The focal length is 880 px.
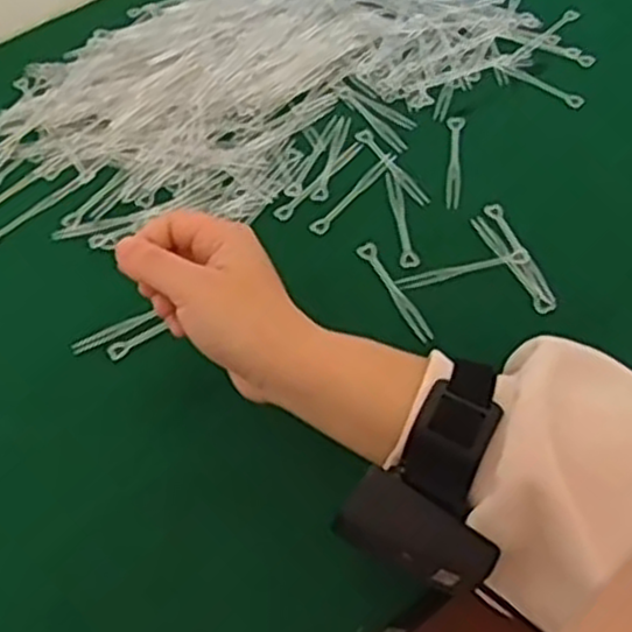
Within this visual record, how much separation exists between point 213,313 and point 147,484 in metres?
0.137

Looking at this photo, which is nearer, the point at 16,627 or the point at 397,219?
the point at 16,627

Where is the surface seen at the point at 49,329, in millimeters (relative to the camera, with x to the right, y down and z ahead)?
(-165, 7, 568)

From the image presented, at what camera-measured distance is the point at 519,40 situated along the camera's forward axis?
0.662m

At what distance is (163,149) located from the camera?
63.9cm

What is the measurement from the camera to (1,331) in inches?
22.57

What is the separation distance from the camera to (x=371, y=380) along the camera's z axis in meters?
0.427

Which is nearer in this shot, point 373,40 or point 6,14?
point 373,40

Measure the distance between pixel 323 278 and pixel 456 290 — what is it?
0.281ft

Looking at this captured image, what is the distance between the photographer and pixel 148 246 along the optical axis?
46.1 centimetres

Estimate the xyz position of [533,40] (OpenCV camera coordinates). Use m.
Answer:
(0.170, -0.216, 0.660)

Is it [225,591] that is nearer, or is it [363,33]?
[225,591]

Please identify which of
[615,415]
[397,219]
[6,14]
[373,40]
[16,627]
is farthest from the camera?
[6,14]

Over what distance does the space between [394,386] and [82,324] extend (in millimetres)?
232

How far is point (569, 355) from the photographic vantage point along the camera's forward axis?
422mm

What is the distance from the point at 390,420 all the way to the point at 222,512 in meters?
0.143

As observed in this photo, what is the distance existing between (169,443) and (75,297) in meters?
0.122

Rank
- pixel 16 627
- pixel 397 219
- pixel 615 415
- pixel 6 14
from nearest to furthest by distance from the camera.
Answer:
1. pixel 615 415
2. pixel 16 627
3. pixel 397 219
4. pixel 6 14

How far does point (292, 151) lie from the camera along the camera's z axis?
0.626 metres

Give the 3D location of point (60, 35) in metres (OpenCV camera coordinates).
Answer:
(-0.222, -0.245, 0.767)

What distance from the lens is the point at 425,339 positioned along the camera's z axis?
0.518 metres

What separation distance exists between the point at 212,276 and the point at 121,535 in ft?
0.557

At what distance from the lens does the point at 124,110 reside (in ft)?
2.169
